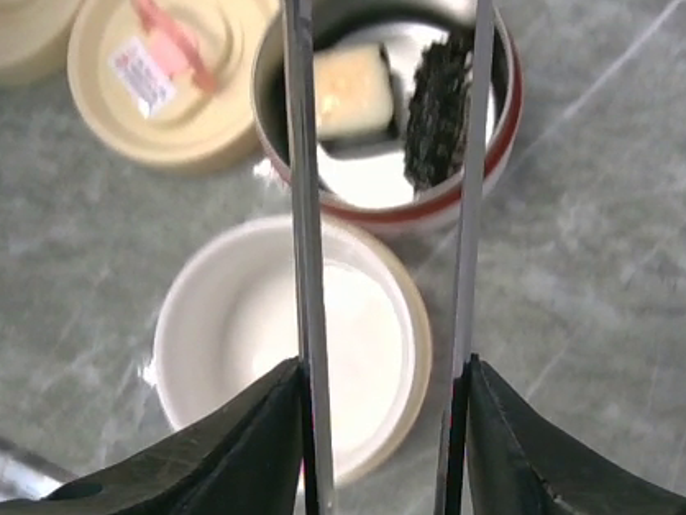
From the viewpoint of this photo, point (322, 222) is 0.27 meters away.
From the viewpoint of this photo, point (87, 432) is 0.34 meters away.
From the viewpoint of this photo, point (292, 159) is 0.27 meters away.
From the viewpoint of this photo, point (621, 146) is 0.30 meters away.
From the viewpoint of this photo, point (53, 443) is 0.34 meters away.
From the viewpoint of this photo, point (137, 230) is 0.35 meters away.
